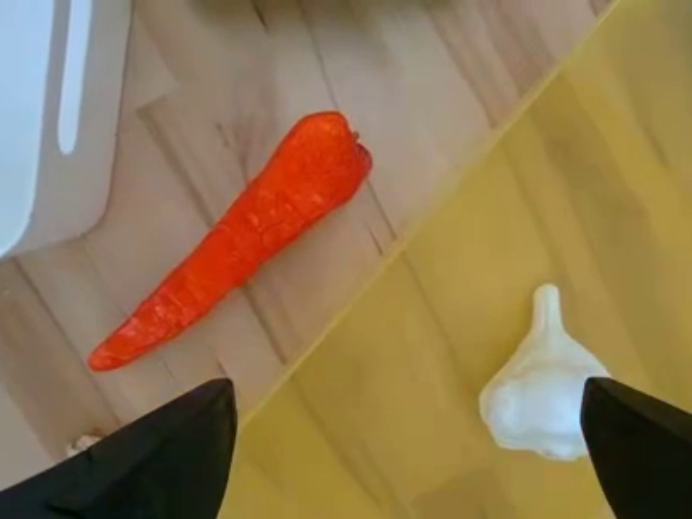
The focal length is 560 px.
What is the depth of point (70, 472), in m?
0.070
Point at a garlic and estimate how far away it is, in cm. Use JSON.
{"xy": [532, 395], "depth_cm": 21.8}
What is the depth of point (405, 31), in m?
0.241
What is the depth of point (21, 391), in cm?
24.5
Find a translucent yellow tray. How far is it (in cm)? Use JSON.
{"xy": [662, 195], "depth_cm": 26.0}
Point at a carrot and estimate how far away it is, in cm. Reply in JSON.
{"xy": [311, 176], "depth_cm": 21.1}
